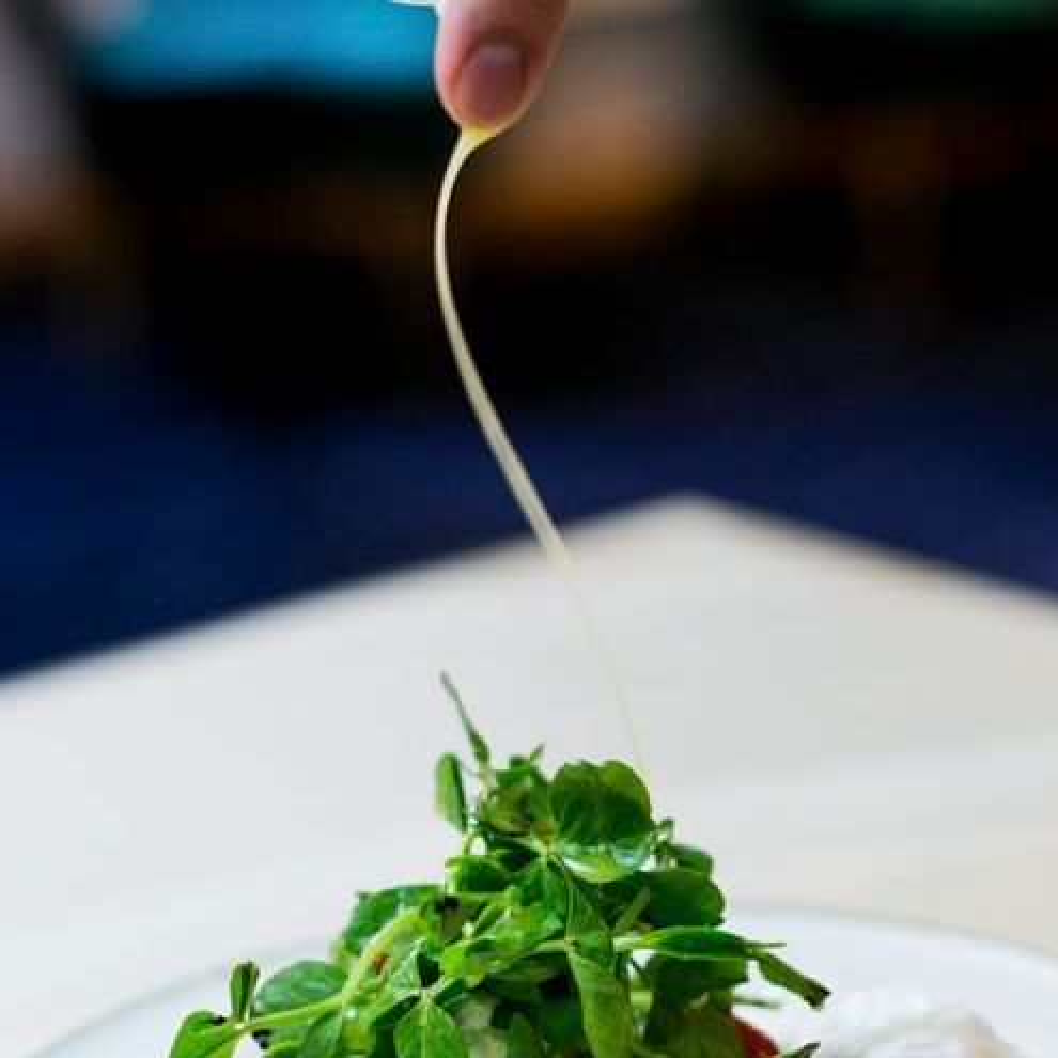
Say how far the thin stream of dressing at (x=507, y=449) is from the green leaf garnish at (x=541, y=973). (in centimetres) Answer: 9.8
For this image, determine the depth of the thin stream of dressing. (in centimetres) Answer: 69.4
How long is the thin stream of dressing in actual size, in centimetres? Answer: 11.7
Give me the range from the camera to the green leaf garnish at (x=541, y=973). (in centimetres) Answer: 65.8
